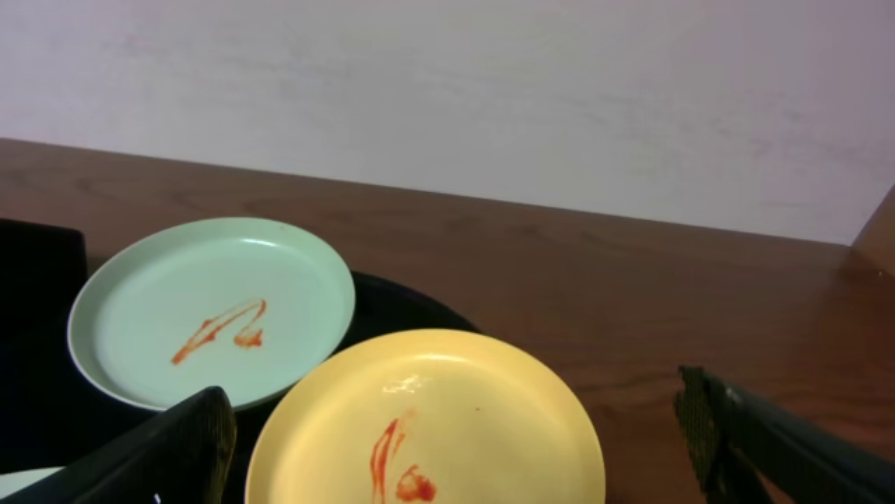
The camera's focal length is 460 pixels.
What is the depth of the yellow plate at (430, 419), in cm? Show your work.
Real size ≈ 18.4 cm
Edges: (270, 417), (588, 417)
Size in the image = 588 − 270 = 318 px
Distance = focal length × real size / size in the image = 460 × 18.4 / 318 = 26.6 cm
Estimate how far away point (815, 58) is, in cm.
51.4
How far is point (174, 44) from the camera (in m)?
0.532
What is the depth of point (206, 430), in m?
0.086
